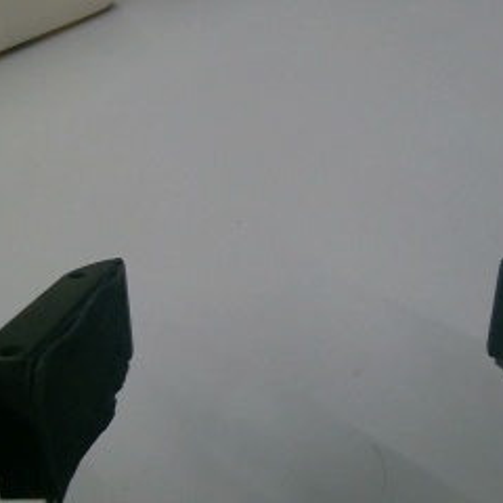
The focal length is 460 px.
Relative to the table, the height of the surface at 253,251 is 0 inches.
